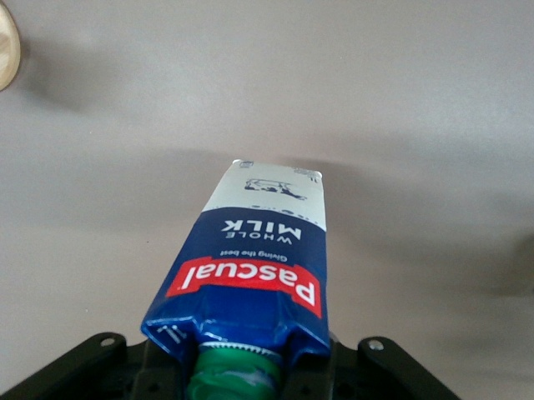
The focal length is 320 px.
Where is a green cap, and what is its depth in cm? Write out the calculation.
Position in the image: (227, 374)
Edges: (193, 373), (280, 373)
Apparent size = 280 - 193 = 87 px
Actual size ~ 2.6 cm
Depth = focal length * actual size / apparent size = 320 * 2.6 / 87 = 9.6 cm
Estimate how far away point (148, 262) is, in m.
0.46
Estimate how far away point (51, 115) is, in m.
0.41
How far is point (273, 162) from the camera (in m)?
0.42
